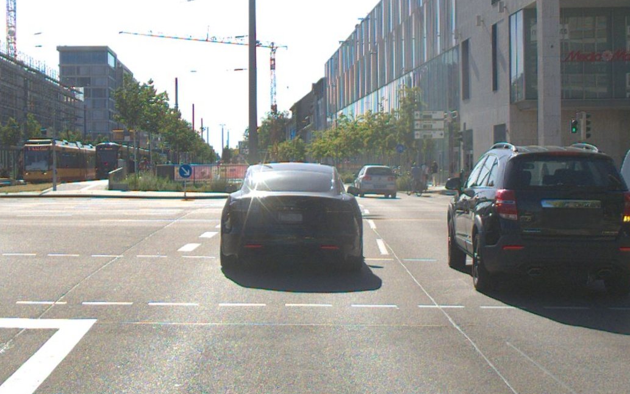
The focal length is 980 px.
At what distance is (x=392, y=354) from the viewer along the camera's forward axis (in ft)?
26.3

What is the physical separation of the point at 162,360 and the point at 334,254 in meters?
5.08

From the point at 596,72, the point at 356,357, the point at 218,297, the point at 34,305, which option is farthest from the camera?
the point at 596,72

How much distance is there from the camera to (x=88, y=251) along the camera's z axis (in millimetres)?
15928

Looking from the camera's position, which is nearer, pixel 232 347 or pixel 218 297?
pixel 232 347

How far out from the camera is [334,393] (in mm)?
6729

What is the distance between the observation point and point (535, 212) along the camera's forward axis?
35.7 ft

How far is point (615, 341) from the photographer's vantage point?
8722 mm

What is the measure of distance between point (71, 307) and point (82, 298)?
0.60 metres

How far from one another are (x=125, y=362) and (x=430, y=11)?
229 feet

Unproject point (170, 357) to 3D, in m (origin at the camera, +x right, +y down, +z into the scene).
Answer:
(-1.14, 1.20, 7.77)

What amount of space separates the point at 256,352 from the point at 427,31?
70581 millimetres

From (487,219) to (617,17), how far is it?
4270 centimetres

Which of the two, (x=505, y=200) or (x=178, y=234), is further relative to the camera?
(x=178, y=234)

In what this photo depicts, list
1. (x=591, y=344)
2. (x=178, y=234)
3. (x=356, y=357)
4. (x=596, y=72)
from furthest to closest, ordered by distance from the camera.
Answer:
(x=596, y=72) → (x=178, y=234) → (x=591, y=344) → (x=356, y=357)

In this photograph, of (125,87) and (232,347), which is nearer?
(232,347)

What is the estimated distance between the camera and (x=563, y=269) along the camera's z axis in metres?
11.0

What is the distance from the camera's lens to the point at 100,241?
1783 centimetres

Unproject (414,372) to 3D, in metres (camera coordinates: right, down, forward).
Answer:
(0.74, 1.24, 7.39)

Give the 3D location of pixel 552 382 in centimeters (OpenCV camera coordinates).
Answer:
(166, 124, 705)

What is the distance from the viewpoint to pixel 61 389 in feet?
22.6

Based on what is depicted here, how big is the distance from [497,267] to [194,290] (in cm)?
349

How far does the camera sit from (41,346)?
8.06 metres
